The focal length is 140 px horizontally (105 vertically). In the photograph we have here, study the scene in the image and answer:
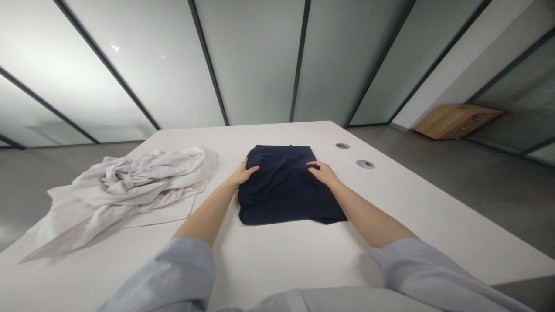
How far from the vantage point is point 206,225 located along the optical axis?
295 mm

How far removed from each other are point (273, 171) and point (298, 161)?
12.7 centimetres

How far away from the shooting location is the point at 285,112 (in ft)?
6.701

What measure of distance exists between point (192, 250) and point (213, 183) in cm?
27.1

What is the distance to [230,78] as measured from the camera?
1.585 metres

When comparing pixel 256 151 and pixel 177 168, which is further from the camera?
pixel 256 151

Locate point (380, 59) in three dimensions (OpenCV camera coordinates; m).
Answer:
(1.205, -1.514, 1.717)

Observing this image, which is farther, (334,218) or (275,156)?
(275,156)

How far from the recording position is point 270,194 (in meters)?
0.423

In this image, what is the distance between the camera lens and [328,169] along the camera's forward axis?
0.466 meters

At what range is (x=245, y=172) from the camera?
43.4 centimetres

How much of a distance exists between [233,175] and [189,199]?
0.176 meters

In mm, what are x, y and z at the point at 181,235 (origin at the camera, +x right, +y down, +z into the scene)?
(-199, 220, 263)

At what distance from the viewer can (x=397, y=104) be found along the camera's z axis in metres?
2.423

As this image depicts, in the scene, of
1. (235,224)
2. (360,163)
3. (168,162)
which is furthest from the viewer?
(360,163)

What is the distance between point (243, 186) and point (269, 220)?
0.503ft

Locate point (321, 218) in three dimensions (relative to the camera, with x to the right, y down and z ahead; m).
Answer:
(0.118, 0.225, 0.375)

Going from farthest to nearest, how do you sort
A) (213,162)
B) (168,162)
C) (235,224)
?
(213,162) > (168,162) > (235,224)

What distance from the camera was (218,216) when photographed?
326 mm

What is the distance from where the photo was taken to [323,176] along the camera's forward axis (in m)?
0.452

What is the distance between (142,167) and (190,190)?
0.170 meters

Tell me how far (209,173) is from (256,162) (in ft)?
0.621

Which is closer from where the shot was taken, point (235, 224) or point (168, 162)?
point (235, 224)
